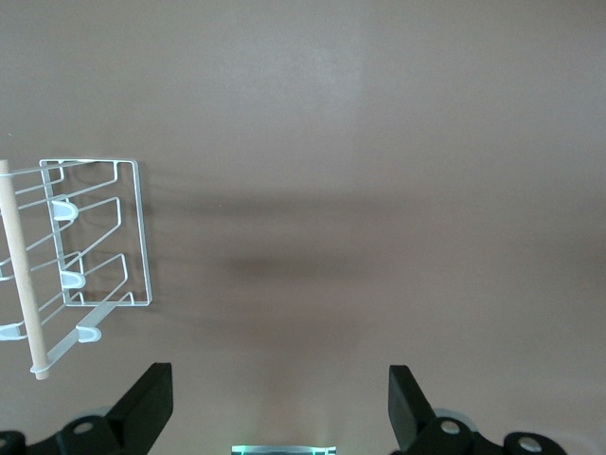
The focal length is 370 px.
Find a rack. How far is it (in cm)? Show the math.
Position in the image: (89, 198)
Edge pixels: (76, 159), (76, 342)
Size in the image = 342 − 159 = 183 px
True size ≈ 25.5 cm
Distance = focal length × true size ÷ size in the image = 370 × 25.5 ÷ 183 = 51.6 cm
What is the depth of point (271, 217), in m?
0.552
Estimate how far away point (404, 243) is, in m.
0.568
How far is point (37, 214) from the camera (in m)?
0.540
